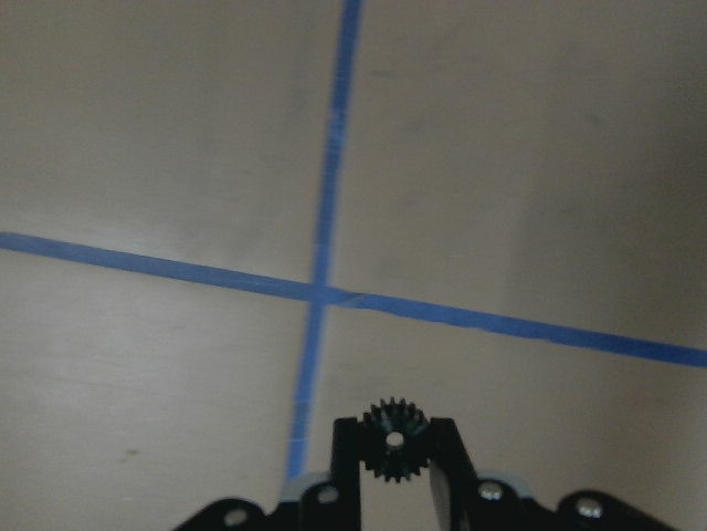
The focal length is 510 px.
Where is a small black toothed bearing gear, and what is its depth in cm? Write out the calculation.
Location: (393, 428)
Edge pixels: (392, 398), (397, 481)
Span in pixels = sqrt((397 - 392)**2 + (481 - 398)**2) = 83 px
True span ~ 2.3 cm
Distance from the camera = focal length * true span / span in pixels = 510 * 2.3 / 83 = 14.1 cm
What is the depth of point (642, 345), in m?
0.278
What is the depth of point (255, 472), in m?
0.296
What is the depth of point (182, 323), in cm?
28.6
